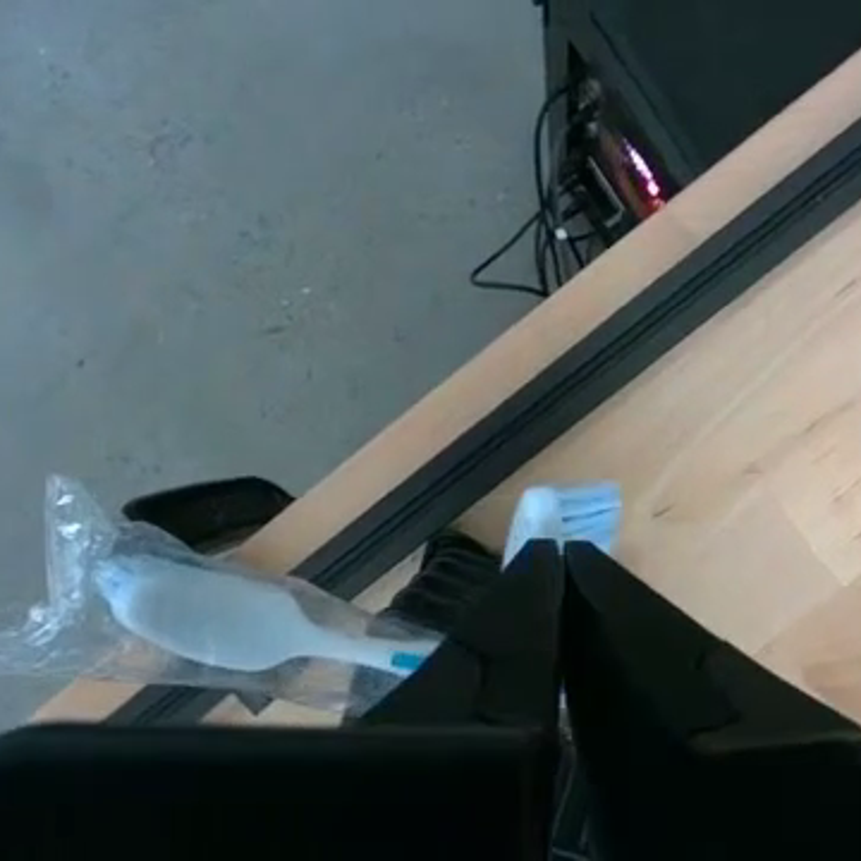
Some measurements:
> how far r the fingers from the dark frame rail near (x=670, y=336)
0.155 m from the fingertips.
